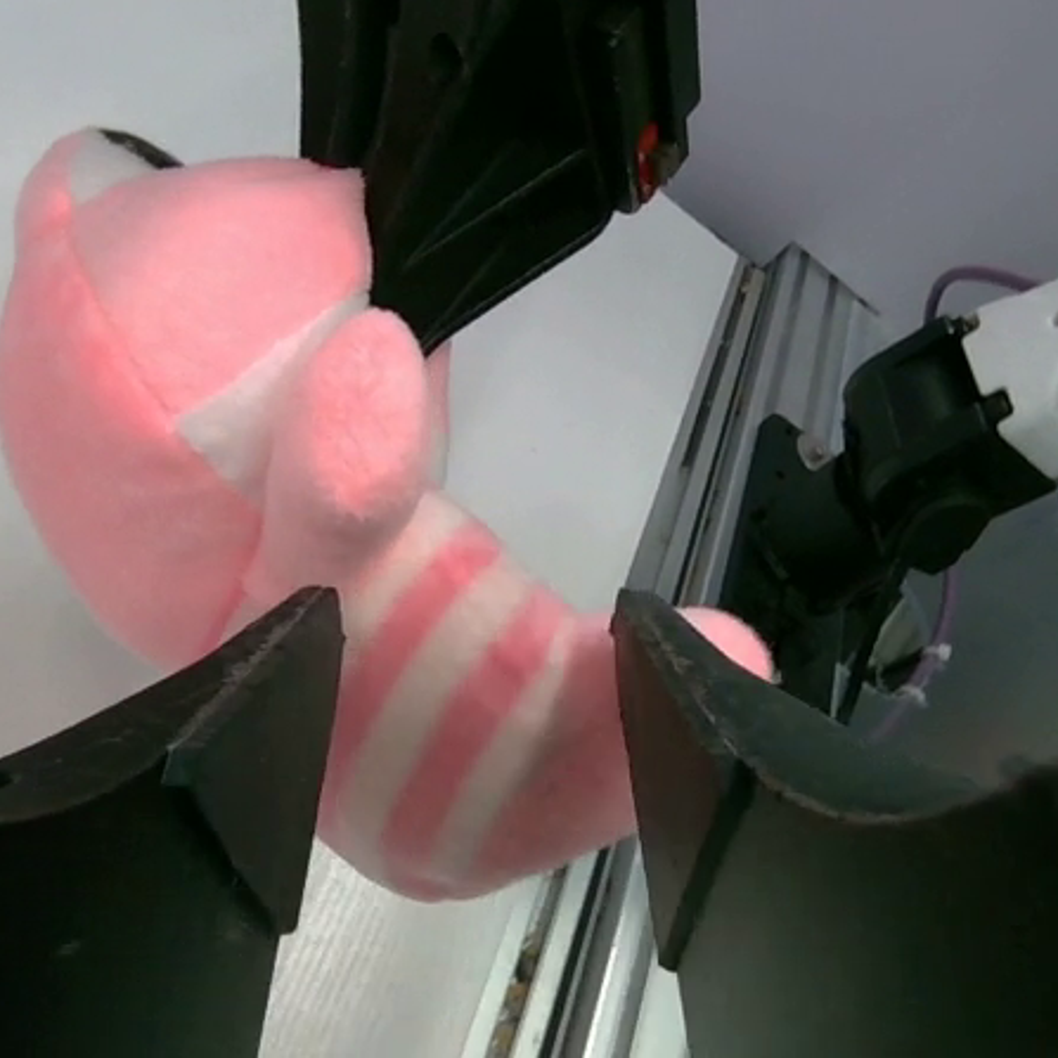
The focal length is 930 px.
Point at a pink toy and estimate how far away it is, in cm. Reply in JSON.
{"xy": [226, 429], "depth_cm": 14.8}
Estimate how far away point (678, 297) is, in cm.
58.5
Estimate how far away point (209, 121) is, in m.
0.45
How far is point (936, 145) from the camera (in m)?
0.62
